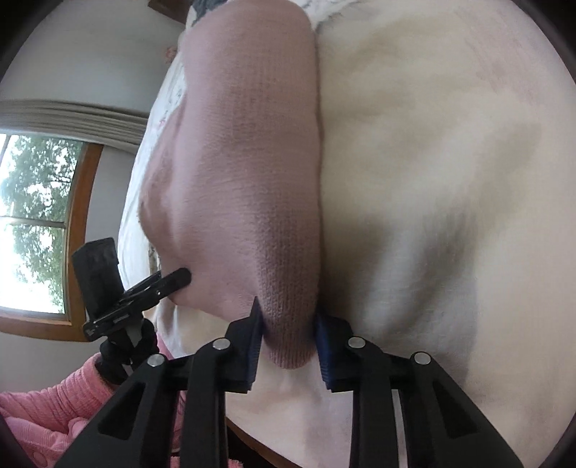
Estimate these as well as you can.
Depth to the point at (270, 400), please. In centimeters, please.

14.7 centimeters

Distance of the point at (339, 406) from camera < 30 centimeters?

yes

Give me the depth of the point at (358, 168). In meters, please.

0.111 meters

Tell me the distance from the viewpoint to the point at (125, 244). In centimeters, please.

74.1 centimeters

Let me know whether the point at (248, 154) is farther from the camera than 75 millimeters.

yes

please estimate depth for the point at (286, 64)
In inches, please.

3.9 inches

